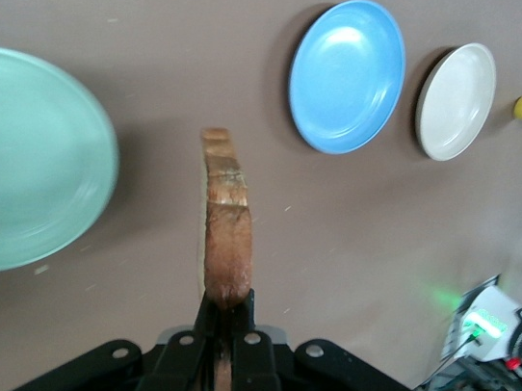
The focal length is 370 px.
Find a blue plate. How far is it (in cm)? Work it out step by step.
Position in the image: (348, 68)
Endpoints: (347, 2), (347, 151)
Apparent size = 151 − 2 = 149 px
True size ≈ 19.7 cm
Distance from the camera = focal length × true size / apparent size = 370 × 19.7 / 149 = 48.9 cm
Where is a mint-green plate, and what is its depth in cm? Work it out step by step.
Position in the image: (29, 147)
Endpoints: (29, 55), (29, 262)
Apparent size = 262 − 55 = 207 px
True size ≈ 19.7 cm
Distance from the camera = focal length × true size / apparent size = 370 × 19.7 / 207 = 35.2 cm
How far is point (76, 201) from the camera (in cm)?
37.7
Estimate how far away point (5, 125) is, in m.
0.329
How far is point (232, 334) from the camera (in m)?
0.125
